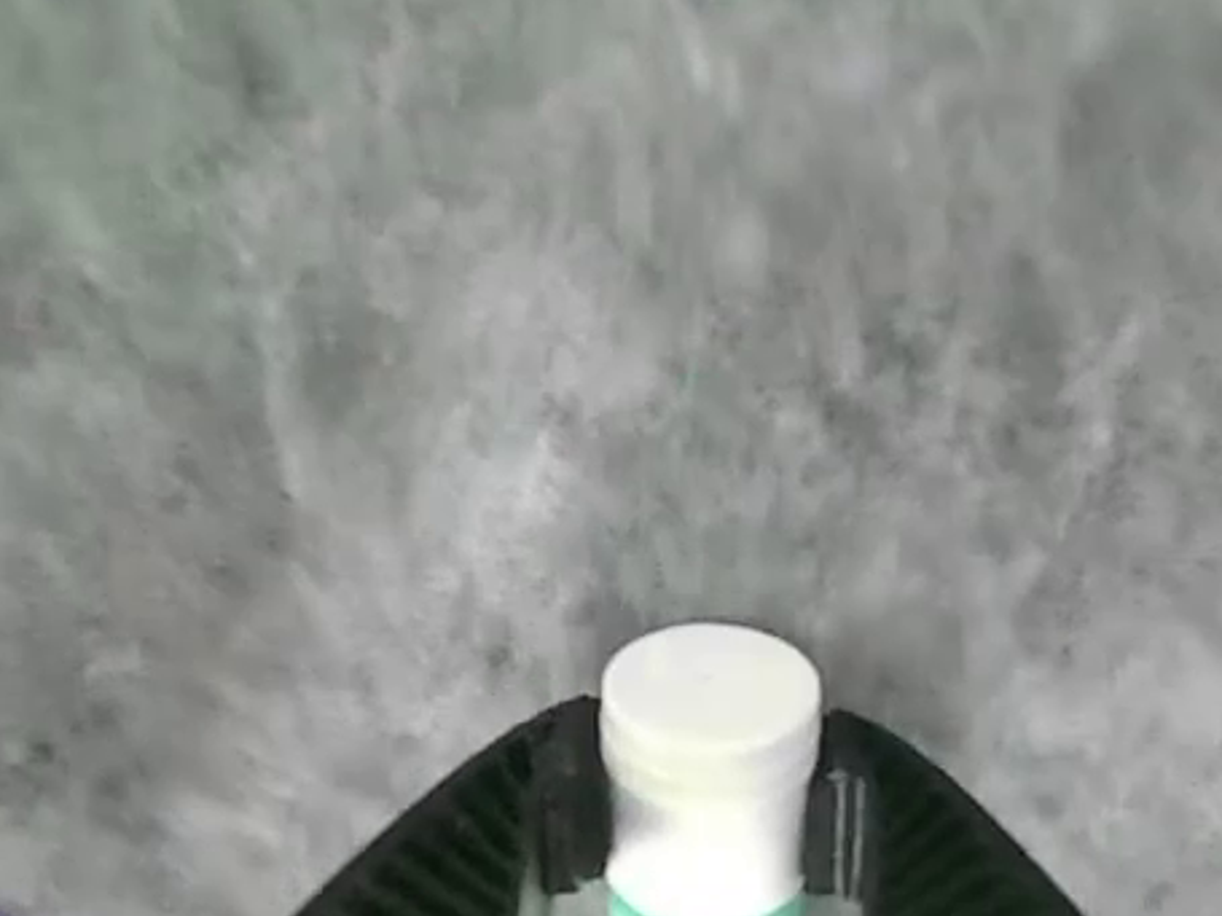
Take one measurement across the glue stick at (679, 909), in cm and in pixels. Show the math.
Physical span ~ 1.9 cm
Endpoints: (611, 909), (799, 909)
Span in pixels = 799 - 611 = 188 px
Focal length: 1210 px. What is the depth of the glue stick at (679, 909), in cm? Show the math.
Distance from the camera = focal length * physical span / span in pixels = 1210 * 1.9 / 188 = 12.2 cm
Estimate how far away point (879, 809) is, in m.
0.112
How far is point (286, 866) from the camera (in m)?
0.146
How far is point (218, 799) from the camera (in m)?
0.142
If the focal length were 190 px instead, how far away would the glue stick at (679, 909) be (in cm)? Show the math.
Distance from the camera = focal length * physical span / span in pixels = 190 * 1.9 / 188 = 1.9 cm
